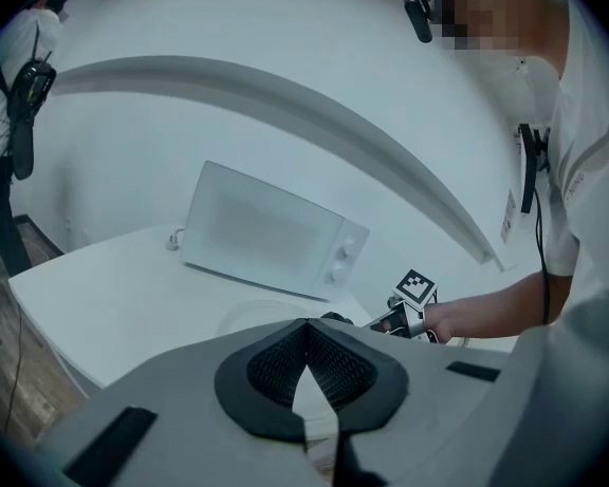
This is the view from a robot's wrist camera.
pixel (411, 238) z-depth: 979 millimetres
pixel (358, 217) vs pixel (323, 151) nearer: pixel (323, 151)
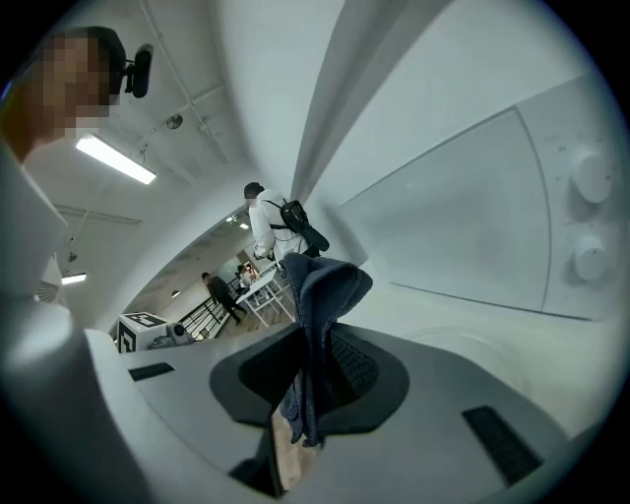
pixel (180, 264) z-depth: 4214 millimetres
pixel (199, 158) vs pixel (425, 304) nearer: pixel (425, 304)
